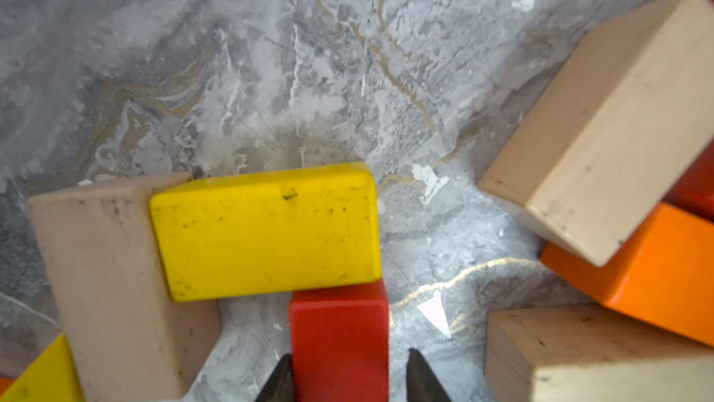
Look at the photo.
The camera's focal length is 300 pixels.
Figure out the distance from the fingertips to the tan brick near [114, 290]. 7 centimeters
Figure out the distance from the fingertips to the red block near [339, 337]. 2 centimeters
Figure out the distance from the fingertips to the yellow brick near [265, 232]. 5 centimeters
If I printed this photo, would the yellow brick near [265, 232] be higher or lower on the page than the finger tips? higher
